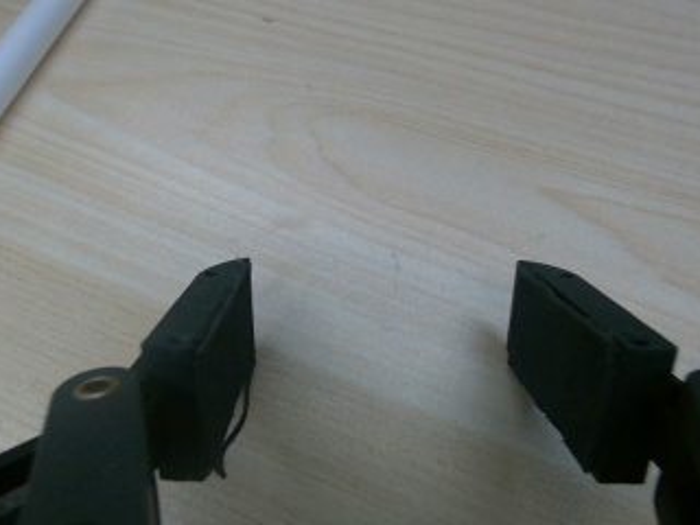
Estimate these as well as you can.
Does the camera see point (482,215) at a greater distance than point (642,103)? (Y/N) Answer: N.
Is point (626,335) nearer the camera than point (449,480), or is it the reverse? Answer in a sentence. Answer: Comparing how far point (626,335) and point (449,480) are from the camera, the nearer is point (626,335).
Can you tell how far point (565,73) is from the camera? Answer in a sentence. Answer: The camera's distance to point (565,73) comes out to 156 millimetres.
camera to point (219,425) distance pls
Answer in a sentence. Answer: In camera coordinates, point (219,425) has a depth of 72 millimetres.
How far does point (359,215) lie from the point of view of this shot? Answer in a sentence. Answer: The estimated depth of point (359,215) from the camera is 127 millimetres.
